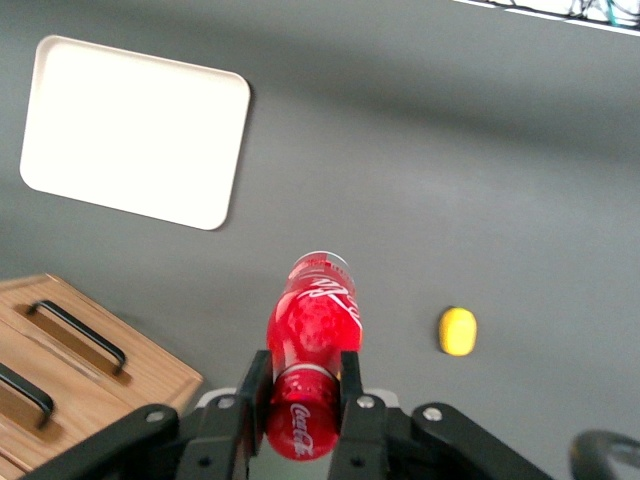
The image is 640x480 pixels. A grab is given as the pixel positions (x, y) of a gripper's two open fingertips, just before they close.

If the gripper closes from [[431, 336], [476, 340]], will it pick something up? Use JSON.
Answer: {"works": true}

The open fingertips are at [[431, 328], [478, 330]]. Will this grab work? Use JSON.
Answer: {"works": true}

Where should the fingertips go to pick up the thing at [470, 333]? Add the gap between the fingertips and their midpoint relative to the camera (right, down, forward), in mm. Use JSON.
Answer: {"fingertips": [[433, 327], [476, 328]], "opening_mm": 72, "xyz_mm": [217, 147, 644]}

